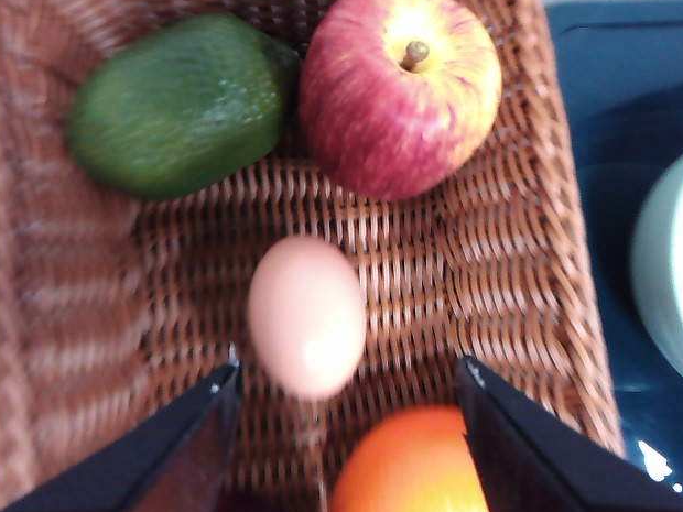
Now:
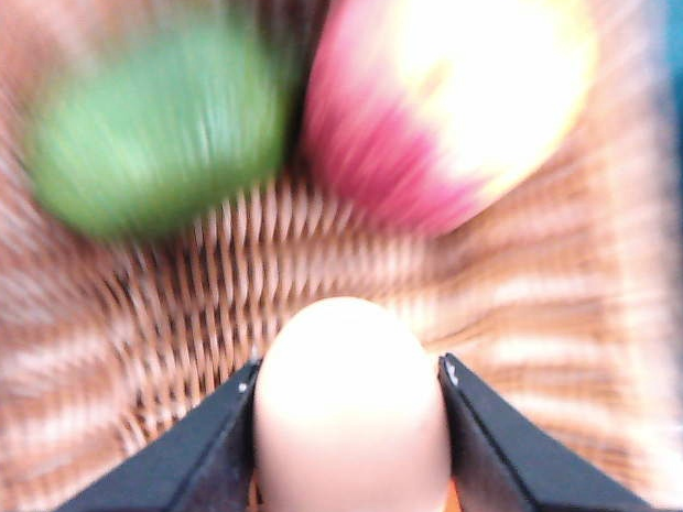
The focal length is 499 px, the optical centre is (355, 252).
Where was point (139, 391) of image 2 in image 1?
[143, 334]
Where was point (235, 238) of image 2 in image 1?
[231, 201]
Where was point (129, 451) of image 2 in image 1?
[136, 384]
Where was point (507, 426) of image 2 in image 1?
on the gripper
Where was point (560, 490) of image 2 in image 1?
on the gripper
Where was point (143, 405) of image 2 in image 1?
[148, 346]
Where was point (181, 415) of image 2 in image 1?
[182, 355]
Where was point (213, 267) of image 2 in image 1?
[212, 225]
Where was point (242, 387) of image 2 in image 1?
on the gripper
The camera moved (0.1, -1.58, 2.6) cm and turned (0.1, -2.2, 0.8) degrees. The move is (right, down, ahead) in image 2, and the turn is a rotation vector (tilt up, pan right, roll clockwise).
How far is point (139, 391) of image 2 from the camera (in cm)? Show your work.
In image 1: (143, 334)
Lens distortion: small
Corrected for the turn = (143, 334) rotated by (-0.1, 2.2, -0.8) degrees = (166, 336)
Parallax in y = 336 - 391 = -55 px
Pixels from centre = 336 - 252 = 84 px
Depth = (focal length * move down - pixels from centre * move ahead) / parallax = (499 * (-1.58) - 84 * 2.6) / (-55) = (-788.42 - 218.4) / (-55) = -1006.82 / (-55) = 18.3 cm
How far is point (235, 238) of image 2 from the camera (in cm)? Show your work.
In image 1: (231, 201)
Lens distortion: small
Corrected for the turn = (231, 201) rotated by (-0.1, 2.2, -0.8) degrees = (250, 204)
Parallax in y = 204 - 238 = -34 px
Pixels from centre = 204 - 252 = -48 px
Depth = (focal length * move down - pixels from centre * move ahead) / parallax = (499 * (-1.58) - (-48) * 2.6) / (-34) = (-788.42 - (-124.8)) / (-34) = -663.62 / (-34) = 19.5 cm
